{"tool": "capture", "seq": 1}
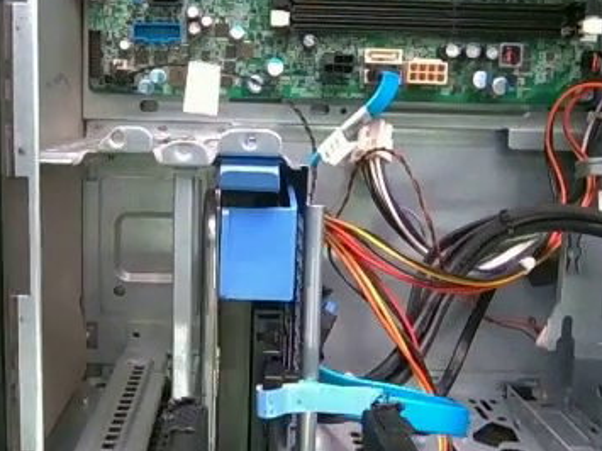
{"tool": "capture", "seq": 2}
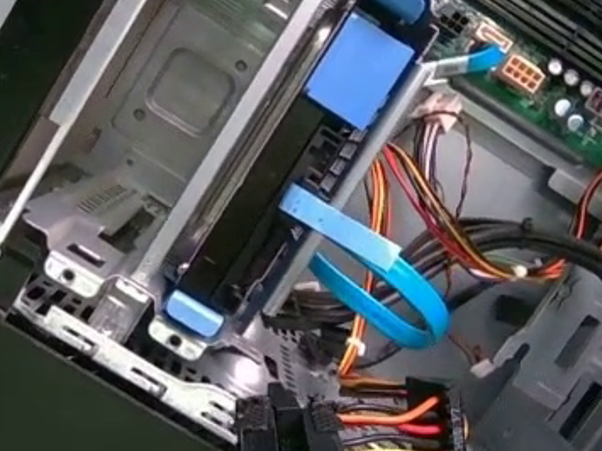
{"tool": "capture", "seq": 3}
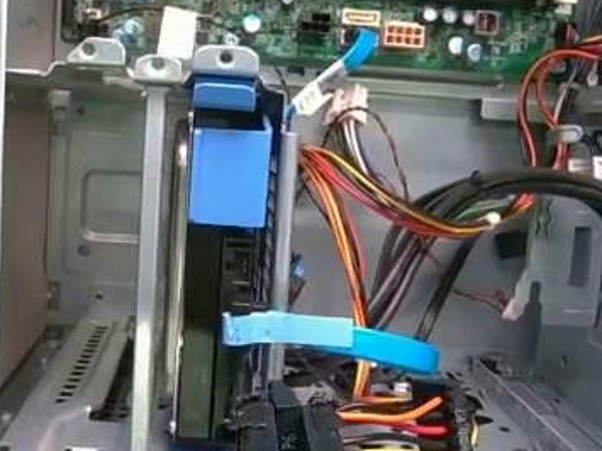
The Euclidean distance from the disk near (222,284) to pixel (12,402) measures 0.100 m.
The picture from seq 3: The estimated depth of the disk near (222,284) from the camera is 0.188 m.
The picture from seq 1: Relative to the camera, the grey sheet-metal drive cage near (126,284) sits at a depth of 0.342 m.
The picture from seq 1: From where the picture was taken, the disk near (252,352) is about 0.197 m away.
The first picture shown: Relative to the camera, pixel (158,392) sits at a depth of 0.299 m.
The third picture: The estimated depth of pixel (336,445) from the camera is 0.130 m.
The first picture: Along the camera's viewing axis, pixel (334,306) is 0.342 m out.
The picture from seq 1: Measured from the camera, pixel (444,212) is 0.349 m away.
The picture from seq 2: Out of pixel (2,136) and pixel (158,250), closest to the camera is pixel (2,136).
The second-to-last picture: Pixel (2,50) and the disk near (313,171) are 0.090 m apart.
